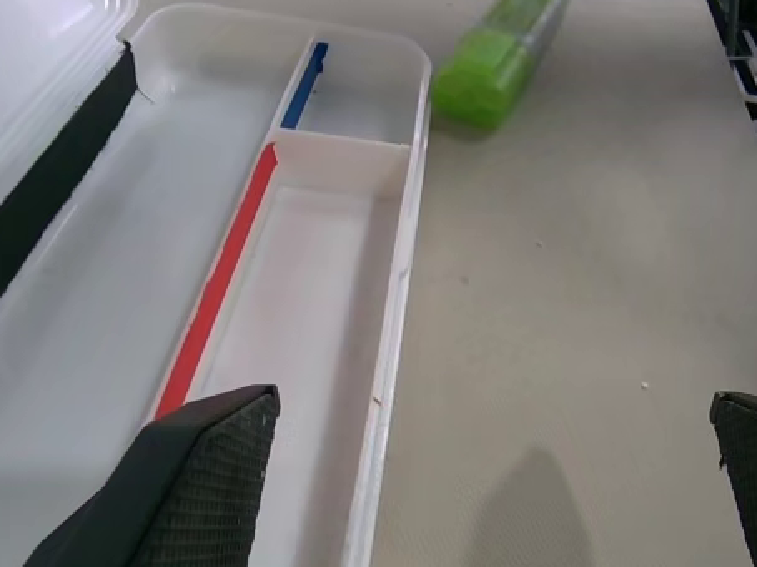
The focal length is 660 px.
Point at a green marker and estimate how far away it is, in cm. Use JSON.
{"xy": [481, 80], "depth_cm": 20.4}
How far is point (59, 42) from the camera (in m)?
0.17
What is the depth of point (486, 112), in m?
0.21
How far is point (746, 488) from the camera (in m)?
0.09
